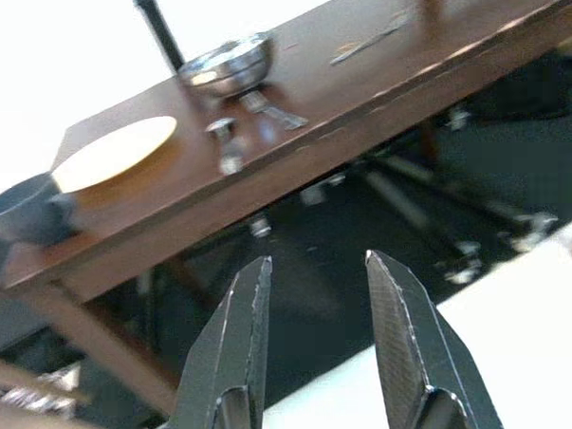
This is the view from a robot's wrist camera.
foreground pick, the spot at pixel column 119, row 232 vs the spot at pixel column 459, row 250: the spot at pixel column 119, row 232
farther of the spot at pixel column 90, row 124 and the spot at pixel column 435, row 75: the spot at pixel column 90, row 124
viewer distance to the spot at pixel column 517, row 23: 47.2 cm
